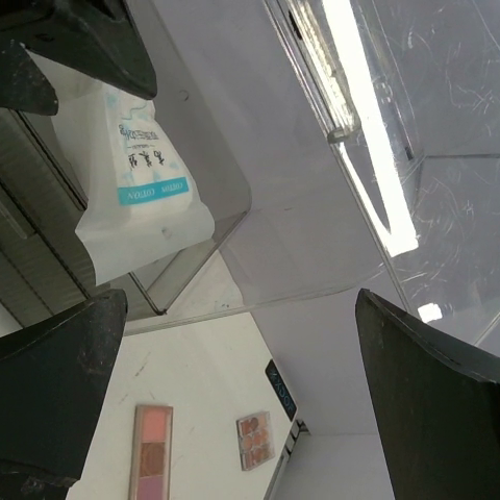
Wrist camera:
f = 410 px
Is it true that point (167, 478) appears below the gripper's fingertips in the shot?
yes
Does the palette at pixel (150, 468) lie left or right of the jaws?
left
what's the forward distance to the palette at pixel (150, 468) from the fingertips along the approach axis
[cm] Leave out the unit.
1.0
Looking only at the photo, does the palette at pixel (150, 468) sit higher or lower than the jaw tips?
lower
